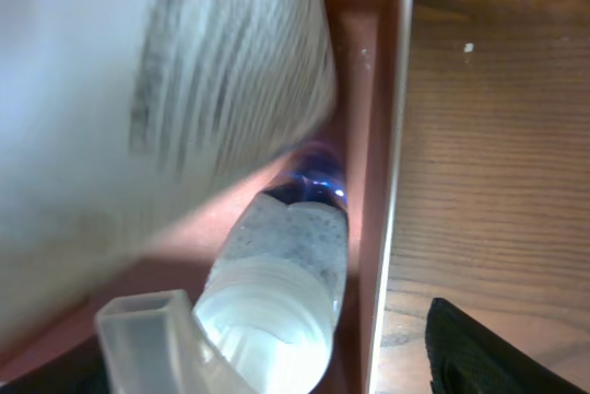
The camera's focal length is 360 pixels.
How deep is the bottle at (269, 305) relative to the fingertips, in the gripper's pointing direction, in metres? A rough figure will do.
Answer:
0.01
